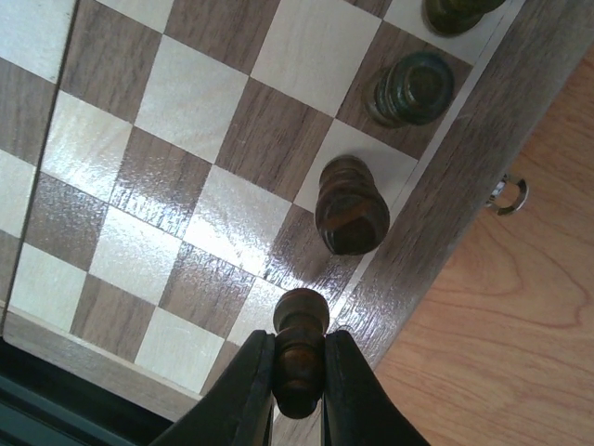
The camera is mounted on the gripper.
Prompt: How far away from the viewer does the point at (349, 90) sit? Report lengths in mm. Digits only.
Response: 111

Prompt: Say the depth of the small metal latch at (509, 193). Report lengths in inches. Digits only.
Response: 5.2

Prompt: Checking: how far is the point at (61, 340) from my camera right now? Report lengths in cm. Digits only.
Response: 15.1

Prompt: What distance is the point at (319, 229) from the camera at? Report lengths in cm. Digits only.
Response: 7.3

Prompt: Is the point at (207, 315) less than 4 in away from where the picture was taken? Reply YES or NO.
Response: NO

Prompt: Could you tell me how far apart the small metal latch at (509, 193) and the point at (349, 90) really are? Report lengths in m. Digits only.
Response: 0.071

